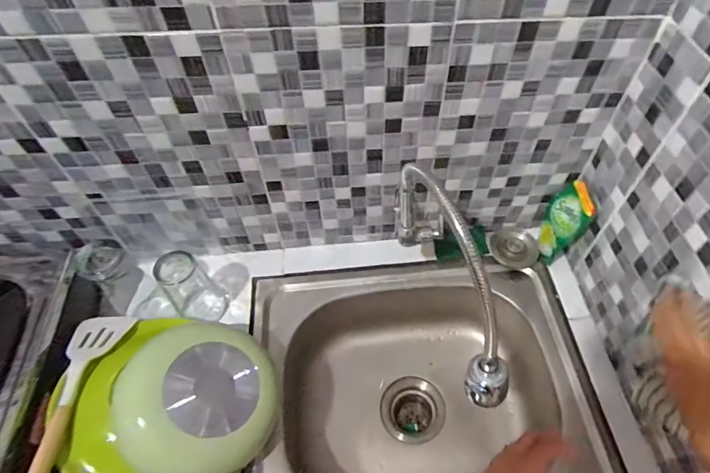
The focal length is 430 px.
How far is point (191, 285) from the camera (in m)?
0.61
